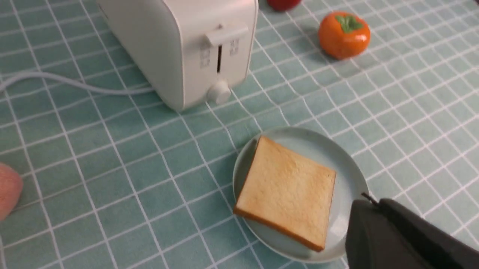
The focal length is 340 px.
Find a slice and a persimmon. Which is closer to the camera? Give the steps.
Slice: at (285, 198), depth ≈ 38.2 cm
Persimmon: at (343, 32), depth ≈ 51.8 cm
Comparison: 38.2 < 51.8
Closer: slice
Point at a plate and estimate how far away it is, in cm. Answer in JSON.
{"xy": [305, 141], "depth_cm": 45.6}
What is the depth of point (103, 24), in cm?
51.0
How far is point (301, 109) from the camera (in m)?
0.498
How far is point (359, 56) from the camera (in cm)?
58.3
